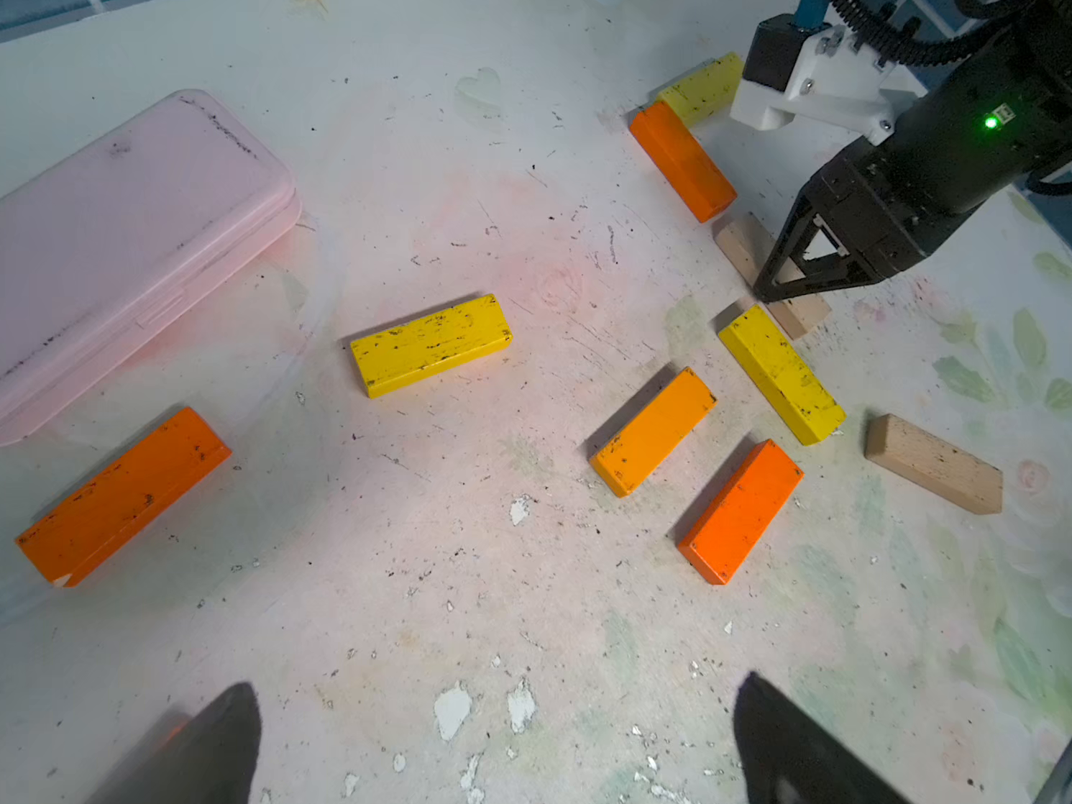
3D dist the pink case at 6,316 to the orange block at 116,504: 10 centimetres.
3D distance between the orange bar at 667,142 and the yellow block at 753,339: 14 centimetres.
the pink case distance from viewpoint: 22 centimetres.
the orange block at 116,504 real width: 3 centimetres.
